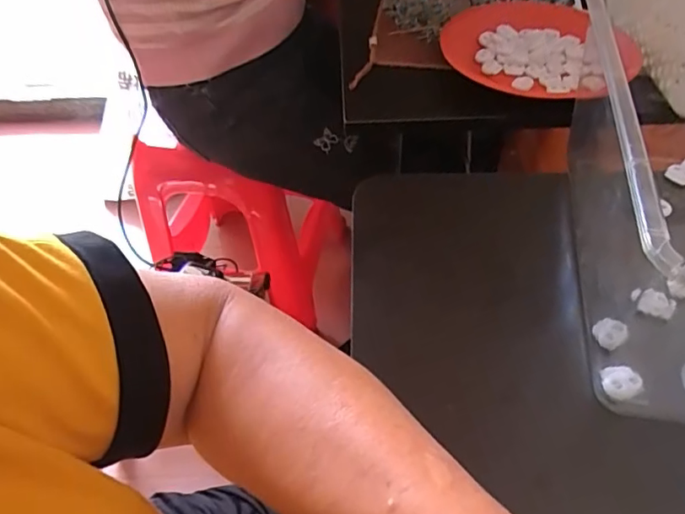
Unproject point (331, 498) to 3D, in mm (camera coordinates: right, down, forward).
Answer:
(-4, 104, 229)

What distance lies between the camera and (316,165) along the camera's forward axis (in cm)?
88.7

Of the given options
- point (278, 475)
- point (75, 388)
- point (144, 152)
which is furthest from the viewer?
point (144, 152)

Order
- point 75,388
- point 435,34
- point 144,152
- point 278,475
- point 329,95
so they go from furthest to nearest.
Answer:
point 144,152
point 329,95
point 435,34
point 278,475
point 75,388

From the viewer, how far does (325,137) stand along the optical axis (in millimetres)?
855

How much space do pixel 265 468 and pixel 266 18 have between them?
76.0 cm

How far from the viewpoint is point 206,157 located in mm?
925

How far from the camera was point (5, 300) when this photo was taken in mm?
203

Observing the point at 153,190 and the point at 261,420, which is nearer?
the point at 261,420

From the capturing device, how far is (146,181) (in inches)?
41.90

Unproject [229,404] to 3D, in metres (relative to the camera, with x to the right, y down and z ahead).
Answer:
(-0.058, 0.076, 0.277)

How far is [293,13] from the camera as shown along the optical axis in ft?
2.882

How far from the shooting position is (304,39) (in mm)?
813

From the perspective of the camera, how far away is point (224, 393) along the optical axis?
27.9 centimetres

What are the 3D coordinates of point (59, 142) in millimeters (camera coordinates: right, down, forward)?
(-983, -399, 1896)

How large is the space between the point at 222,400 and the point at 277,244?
38.06 inches

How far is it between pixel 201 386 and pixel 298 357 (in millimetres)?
54

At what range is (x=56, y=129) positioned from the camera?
186.8 centimetres

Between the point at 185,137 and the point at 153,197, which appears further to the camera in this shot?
the point at 153,197

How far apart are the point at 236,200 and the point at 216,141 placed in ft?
0.873

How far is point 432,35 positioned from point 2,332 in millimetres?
567

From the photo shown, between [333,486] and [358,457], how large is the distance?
0.63 inches

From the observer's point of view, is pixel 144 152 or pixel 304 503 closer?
pixel 304 503
